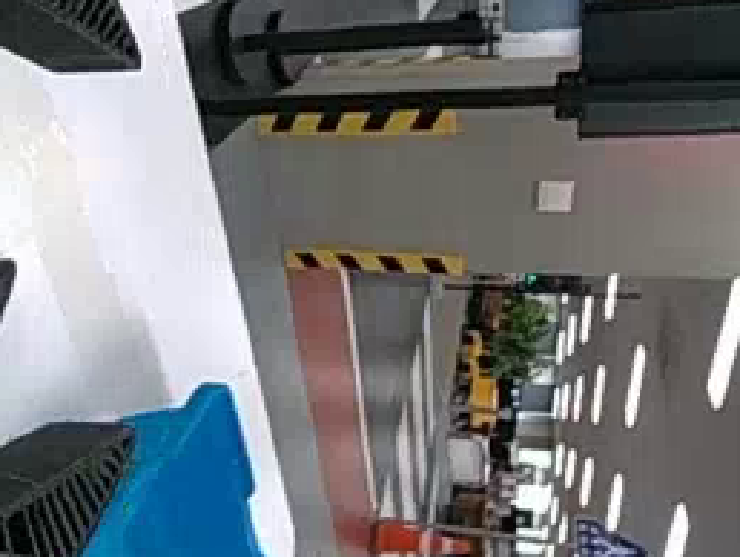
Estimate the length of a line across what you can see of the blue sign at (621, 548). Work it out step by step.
Physical size ≈ 52.4 cm
Opposite edges: (577, 548), (646, 548)
Size in the image = 646 - 577 = 69 px
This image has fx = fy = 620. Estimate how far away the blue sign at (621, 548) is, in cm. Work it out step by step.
Distance = focal length · physical size / size in the image = 620 · 52.4 / 69 = 470.8 cm
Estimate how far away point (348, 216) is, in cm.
268.3
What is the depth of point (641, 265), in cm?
246.9
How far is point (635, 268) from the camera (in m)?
2.480
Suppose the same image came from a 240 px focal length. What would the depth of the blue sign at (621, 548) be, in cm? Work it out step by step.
Distance = focal length · physical size / size in the image = 240 · 52.4 / 69 = 182.3 cm
